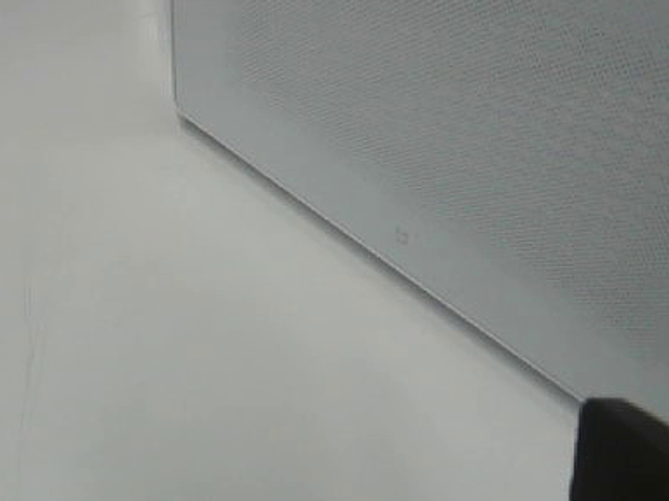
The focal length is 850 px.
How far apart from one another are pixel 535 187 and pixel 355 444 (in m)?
0.145

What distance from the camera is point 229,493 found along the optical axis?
0.380 m

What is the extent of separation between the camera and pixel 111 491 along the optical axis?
37.3 centimetres

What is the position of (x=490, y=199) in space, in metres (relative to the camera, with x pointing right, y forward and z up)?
(0.069, 0.387, 0.023)

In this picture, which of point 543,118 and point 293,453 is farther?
point 293,453

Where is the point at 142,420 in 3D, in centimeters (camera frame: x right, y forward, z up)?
(-9.1, 39.8, -8.1)

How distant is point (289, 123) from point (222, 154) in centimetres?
8.2

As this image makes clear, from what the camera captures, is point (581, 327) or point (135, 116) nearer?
point (581, 327)

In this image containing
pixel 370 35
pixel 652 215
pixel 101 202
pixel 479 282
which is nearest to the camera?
pixel 652 215

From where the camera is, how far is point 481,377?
43.8 centimetres

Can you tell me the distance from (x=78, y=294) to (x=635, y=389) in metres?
0.275

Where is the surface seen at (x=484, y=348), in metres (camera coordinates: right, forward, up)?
(0.078, 0.450, -0.051)

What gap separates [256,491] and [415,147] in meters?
0.174

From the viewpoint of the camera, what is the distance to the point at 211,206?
1.624 ft

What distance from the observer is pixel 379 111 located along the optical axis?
1.327 feet

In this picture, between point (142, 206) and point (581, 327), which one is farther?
point (142, 206)

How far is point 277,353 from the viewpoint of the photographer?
0.433 meters

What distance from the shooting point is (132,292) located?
1.467 ft

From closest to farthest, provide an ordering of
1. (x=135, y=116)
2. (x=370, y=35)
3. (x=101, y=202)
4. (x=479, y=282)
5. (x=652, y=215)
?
(x=652, y=215) → (x=370, y=35) → (x=479, y=282) → (x=101, y=202) → (x=135, y=116)

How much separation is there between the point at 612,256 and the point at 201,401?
0.197 m

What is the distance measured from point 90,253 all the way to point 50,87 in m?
0.149

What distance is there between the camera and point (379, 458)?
40.1 centimetres

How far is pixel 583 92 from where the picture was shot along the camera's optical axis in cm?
32.4
